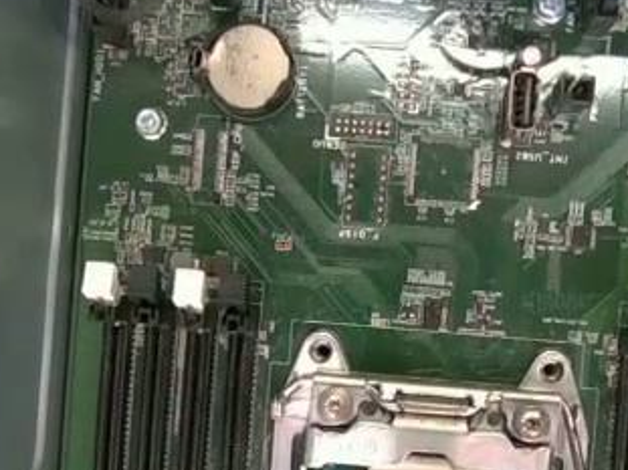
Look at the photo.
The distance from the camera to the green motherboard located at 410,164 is 0.197m.
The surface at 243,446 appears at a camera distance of 0.192m.
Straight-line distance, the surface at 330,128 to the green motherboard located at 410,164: 0.022m.
